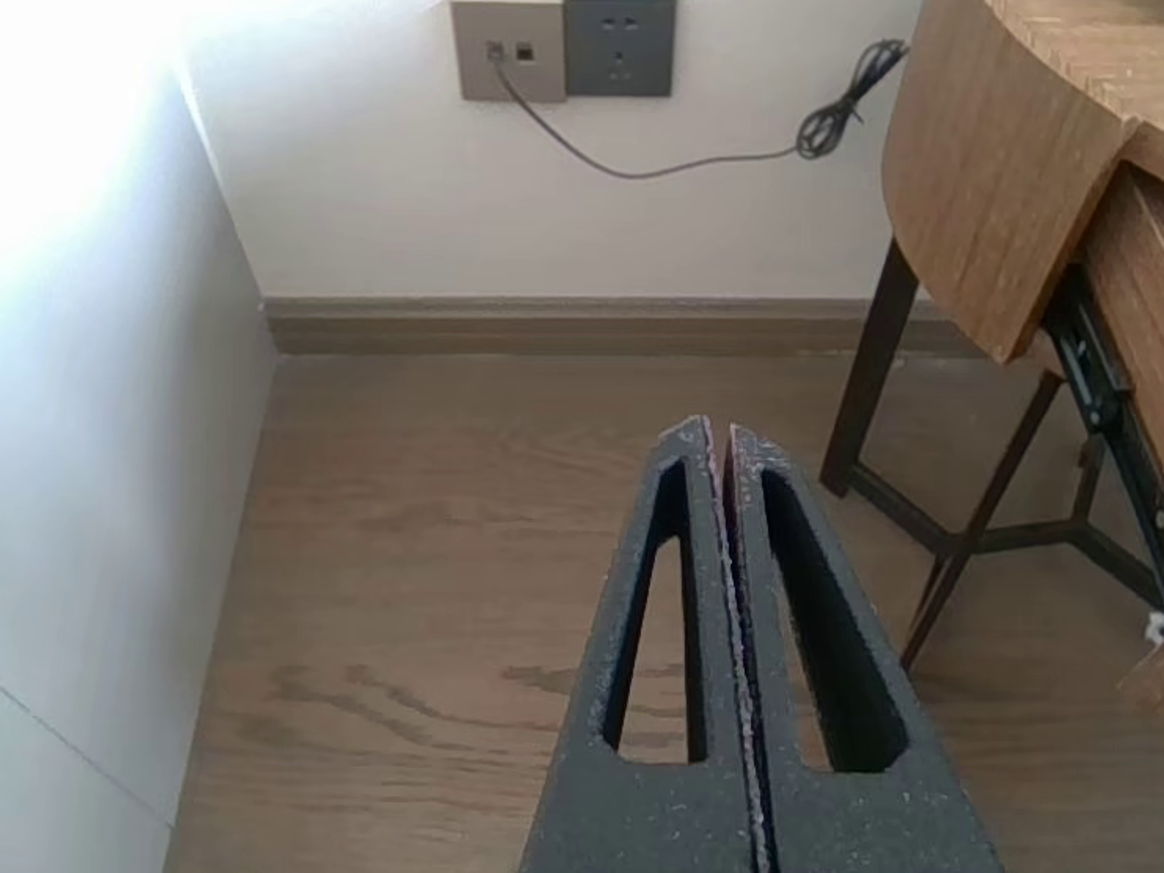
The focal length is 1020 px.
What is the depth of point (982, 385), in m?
1.086
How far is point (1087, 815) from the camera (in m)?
0.825
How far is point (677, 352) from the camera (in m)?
1.110
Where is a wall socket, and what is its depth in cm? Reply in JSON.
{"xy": [511, 24], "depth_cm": 79.3}
